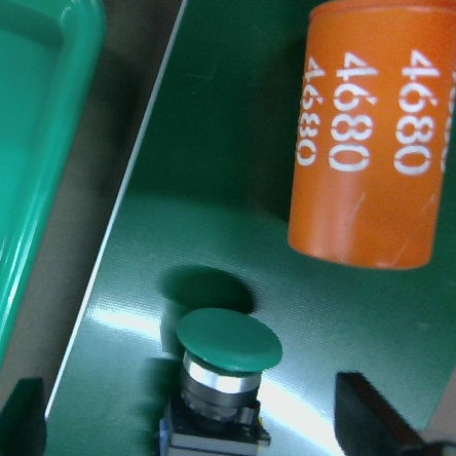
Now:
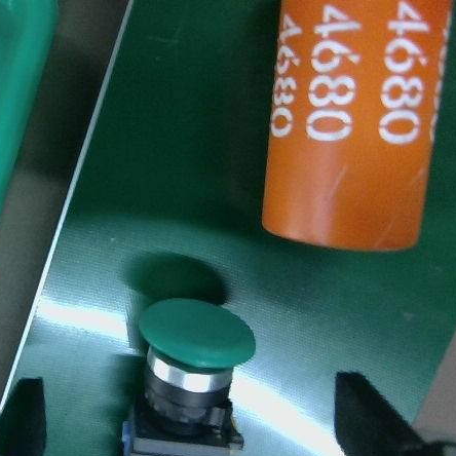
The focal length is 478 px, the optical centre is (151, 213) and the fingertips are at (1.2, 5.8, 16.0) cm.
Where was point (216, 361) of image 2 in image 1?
[246, 366]
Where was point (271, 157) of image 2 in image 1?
[296, 184]
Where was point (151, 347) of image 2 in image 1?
[187, 352]
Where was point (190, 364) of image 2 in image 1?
[222, 367]
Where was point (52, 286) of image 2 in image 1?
[98, 295]
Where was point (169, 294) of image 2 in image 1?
[203, 304]
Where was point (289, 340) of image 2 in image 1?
[312, 347]
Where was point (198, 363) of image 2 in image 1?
[230, 367]
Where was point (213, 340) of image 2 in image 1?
[243, 346]
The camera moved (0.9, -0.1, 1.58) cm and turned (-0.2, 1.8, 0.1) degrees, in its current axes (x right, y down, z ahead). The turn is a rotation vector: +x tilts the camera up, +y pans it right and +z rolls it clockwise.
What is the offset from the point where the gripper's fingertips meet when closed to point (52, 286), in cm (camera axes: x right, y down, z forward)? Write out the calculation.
Same point in image 1: (98, 295)
Lens distortion: small
Corrected for the turn = (98, 295) rotated by (0.2, -1.8, -0.1) degrees = (83, 294)
Shift in x = 83 - 52 = 31 px
Pixels from centre = 83 - 151 = -68 px
Depth = (focal length * move right - pixels from centre * move ahead) / shift = (478 * 0.9 - (-68) * 1.58) / 31 = (430.2 - (-107.44)) / 31 = 537.64 / 31 = 17.3 cm
Right of the camera = (x - centre x) * depth / focal length = (52 - 151) * 17.3 / 478 = -3.6 cm
Down from the camera = (y - centre y) * depth / focal length = (286 - 213) * 17.3 / 478 = 2.6 cm
Offset = (right, down, depth) - fingertips = (-3.6, 2.6, 17.3) - (1.2, 5.8, 16.0) = (-4.8, -3.2, 1.3) cm
Is that point where the fingertips would close? no
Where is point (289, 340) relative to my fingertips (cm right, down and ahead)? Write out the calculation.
Same point in image 1: (312, 347)
Lens distortion: small
Corrected for the turn = (312, 347) rotated by (0.2, -1.8, -0.1) degrees = (296, 344)
Shift in x = 296 - 289 = 7 px, too small to triangulate
Depth ~ 17.2 cm
Right of the camera = (x - centre x) * depth / focal length = (289 - 151) * 17.2 / 478 = 5.0 cm
Down from the camera = (y - centre y) * depth / focal length = (340 - 213) * 17.2 / 478 = 4.6 cm
Offset = (right, down, depth) - fingertips = (5.0, 4.6, 17.2) - (1.2, 5.8, 16.0) = (3.8, -1.2, 1.2) cm
Is that point where the fingertips would close? maybe
